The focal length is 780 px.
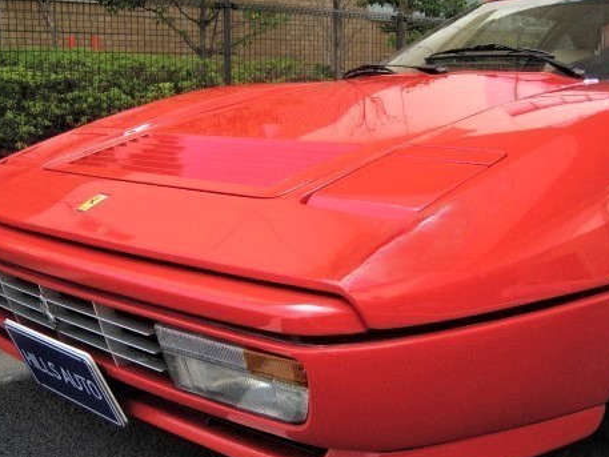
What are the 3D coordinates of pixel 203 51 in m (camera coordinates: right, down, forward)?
(-0.84, -1.48, 6.57)

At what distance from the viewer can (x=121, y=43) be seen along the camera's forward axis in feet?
20.3

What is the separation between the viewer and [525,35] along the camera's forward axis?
316cm

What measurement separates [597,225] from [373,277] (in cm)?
55

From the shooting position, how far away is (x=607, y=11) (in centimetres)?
307

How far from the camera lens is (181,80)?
21.0 ft

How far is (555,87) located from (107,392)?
149 cm

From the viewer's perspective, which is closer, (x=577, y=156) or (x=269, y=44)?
(x=577, y=156)

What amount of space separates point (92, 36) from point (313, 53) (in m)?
1.99

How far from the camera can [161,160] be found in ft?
6.97

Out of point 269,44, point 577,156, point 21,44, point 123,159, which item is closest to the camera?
point 577,156

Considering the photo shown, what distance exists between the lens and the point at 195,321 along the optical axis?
153 cm

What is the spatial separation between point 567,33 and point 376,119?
1403mm

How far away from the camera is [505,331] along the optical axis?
1490mm

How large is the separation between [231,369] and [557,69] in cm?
163

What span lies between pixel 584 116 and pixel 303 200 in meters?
0.72

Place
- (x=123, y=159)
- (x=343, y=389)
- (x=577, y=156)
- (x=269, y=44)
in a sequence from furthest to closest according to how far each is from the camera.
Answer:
(x=269, y=44)
(x=123, y=159)
(x=577, y=156)
(x=343, y=389)

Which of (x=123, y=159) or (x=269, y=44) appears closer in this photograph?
(x=123, y=159)

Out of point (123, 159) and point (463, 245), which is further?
point (123, 159)

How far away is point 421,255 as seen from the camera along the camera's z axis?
144 cm

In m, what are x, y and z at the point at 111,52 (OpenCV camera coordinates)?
(-1.46, -1.33, 6.01)

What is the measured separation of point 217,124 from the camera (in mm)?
2379

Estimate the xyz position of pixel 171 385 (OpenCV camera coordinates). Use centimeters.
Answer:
(-29, 34, 168)
